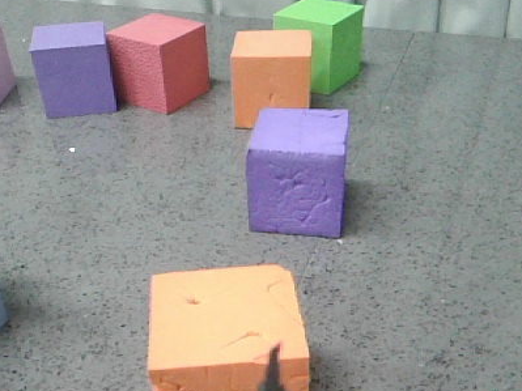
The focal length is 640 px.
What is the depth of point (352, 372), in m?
0.321
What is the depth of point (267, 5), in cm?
74.5
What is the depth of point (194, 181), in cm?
47.0
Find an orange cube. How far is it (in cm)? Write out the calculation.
Position in the image: (217, 319)
Edge pixels: (148, 371), (307, 344)
Span in pixels = sqrt((307 - 148)**2 + (371 - 344)**2) = 161 px
True span ~ 6.3 cm
Depth = focal length * true span / span in pixels = 640 * 6.3 / 161 = 25.0 cm
